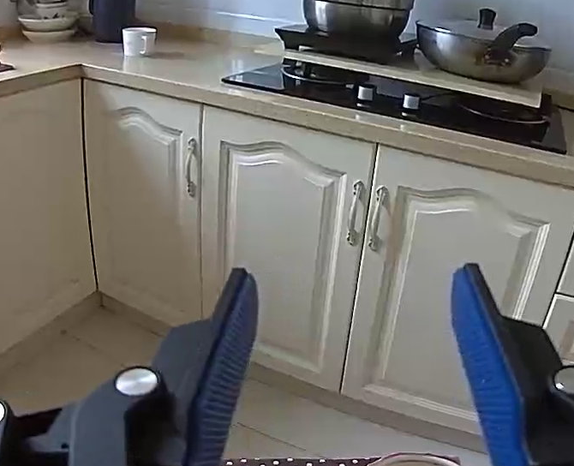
[request] Which is more close to camera, the spot at column 415, row 130 or the spot at column 93, row 375?
[reply] spot at column 415, row 130
[request] Which is more close to camera, the spot at column 380, row 34 or the spot at column 104, row 56?
[reply] spot at column 380, row 34
[request] What is the direct line distance between the spot at column 128, row 343 and the spot at column 253, row 58? In m, please. Number only.
[reply] 0.90
[request] Where along the depth axis is the spot at column 128, row 343, counting from the camera? In m, please. Number only.
[reply] 1.50
